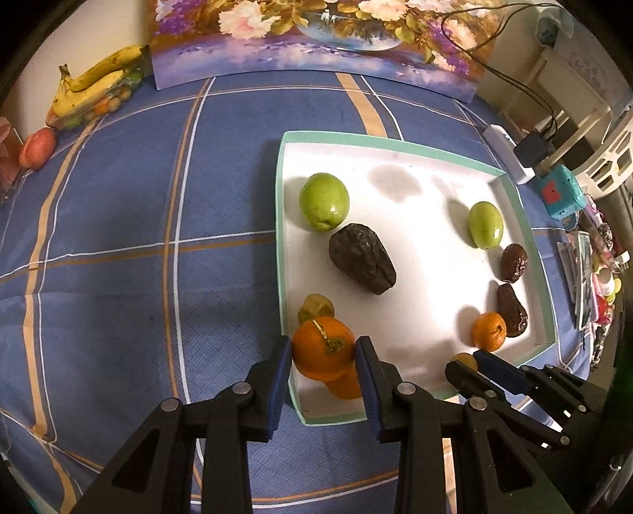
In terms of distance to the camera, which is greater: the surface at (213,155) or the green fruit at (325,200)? Probably the surface at (213,155).
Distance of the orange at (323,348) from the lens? The camera is 4.7 inches from the orange at (323,348).
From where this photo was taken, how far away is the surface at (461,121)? I'd say 12.0 inches.
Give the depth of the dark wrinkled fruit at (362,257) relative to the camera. The camera is 6.4 inches from the dark wrinkled fruit at (362,257).
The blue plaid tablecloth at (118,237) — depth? The camera is 6.5 inches from the blue plaid tablecloth at (118,237).
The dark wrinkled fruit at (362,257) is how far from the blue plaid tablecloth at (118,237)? Close to 8.6 inches.
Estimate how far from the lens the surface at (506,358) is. Close to 7.4 inches.
